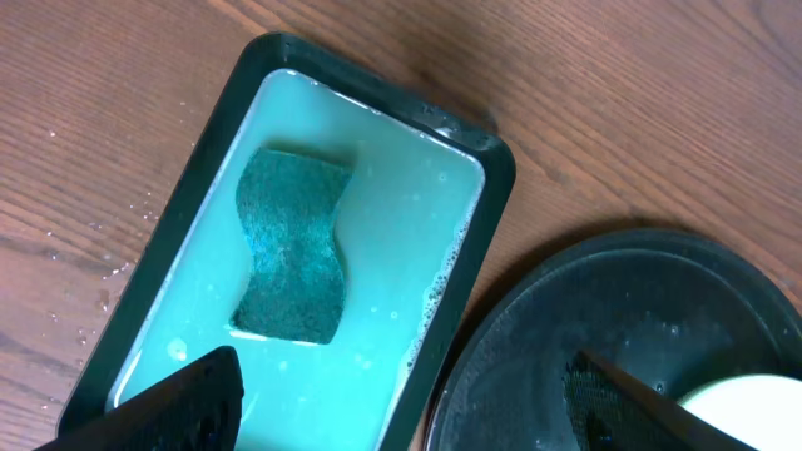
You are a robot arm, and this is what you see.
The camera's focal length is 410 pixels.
After mirroring the image top-to-bottom, on which side of the gripper, right or left, would the dark green sponge sit?

left

On which side of the dark green sponge, left or right as the camera sees it, should a brace go so it doesn't tip when the gripper pushes it sideways?

left

